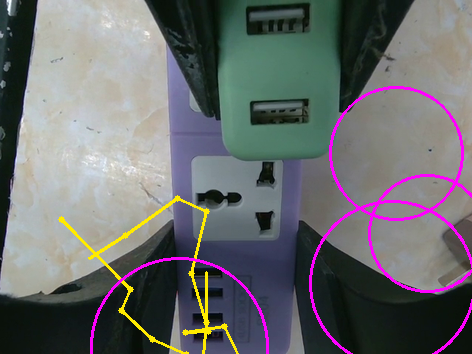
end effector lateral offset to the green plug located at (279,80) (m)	right by 0.01
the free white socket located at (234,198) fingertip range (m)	0.03
